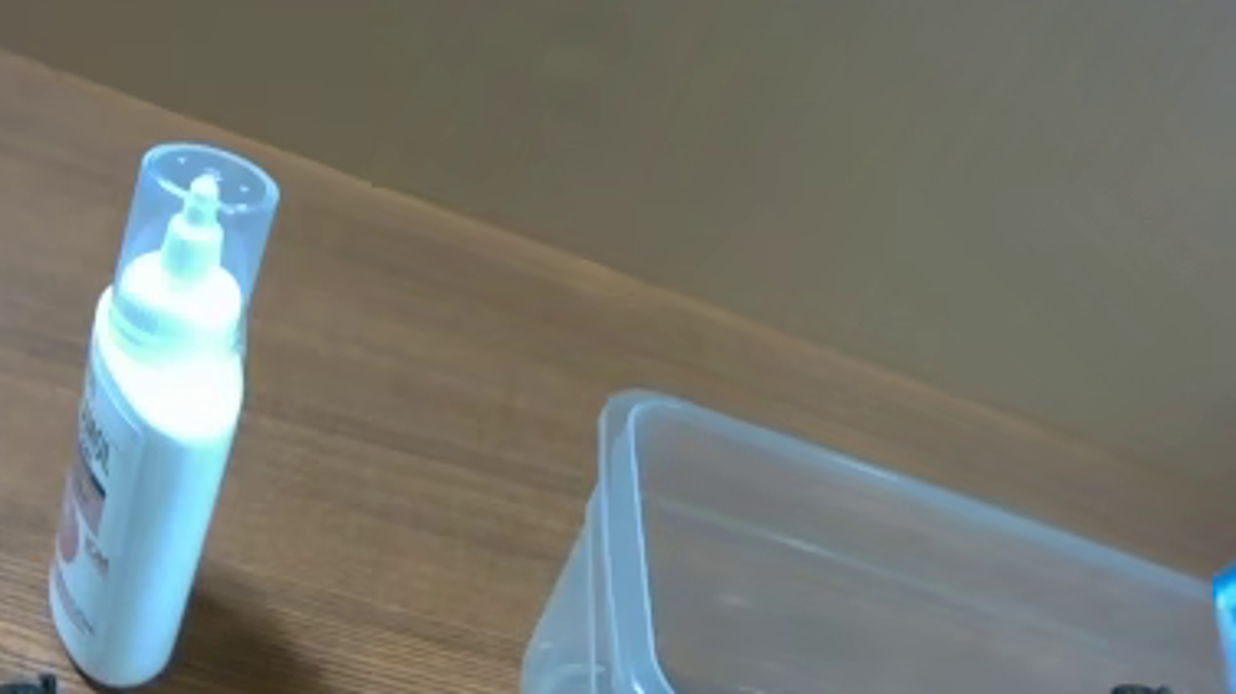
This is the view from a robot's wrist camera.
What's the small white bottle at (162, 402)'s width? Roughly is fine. About 3 cm
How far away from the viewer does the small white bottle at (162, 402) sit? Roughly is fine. About 24 cm
